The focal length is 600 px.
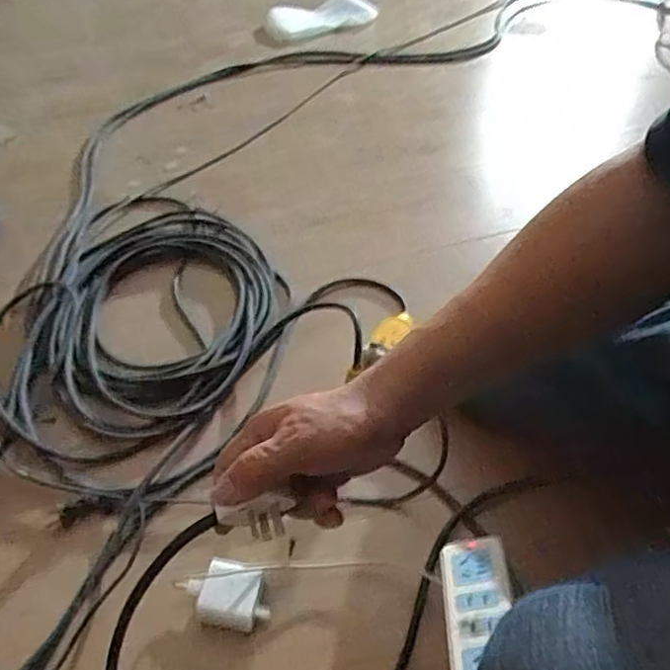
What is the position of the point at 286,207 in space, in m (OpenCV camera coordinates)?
(-0.091, -0.237, 1.106)

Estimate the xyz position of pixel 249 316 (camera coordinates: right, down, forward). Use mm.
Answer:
(-127, -27, 882)

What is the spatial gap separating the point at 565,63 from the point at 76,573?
1789 mm

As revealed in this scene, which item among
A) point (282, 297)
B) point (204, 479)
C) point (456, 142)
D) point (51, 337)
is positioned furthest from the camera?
point (456, 142)

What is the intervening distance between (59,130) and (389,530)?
1298 mm

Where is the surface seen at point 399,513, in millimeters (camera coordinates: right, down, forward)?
(74, 204, 684)

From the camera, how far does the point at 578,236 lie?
387mm

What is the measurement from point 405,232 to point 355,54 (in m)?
0.757

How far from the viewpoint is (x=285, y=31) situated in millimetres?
1689

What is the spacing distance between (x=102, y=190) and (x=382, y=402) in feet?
3.426

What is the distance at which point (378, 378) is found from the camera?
37.8 cm

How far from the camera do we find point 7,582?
63.7cm

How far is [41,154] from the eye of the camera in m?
1.344

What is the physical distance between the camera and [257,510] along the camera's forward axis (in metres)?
0.377

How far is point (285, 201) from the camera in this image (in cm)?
112.4

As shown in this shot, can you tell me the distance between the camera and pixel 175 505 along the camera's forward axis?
68.7cm

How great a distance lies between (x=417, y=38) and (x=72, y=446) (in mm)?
1439

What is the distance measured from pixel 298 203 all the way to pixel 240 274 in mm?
236

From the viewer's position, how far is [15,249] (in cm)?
106.7

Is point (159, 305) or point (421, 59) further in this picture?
point (421, 59)

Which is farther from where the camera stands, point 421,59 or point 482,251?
point 421,59

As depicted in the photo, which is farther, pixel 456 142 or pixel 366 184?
pixel 456 142

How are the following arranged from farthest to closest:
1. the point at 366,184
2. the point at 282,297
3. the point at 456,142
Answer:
1. the point at 456,142
2. the point at 366,184
3. the point at 282,297
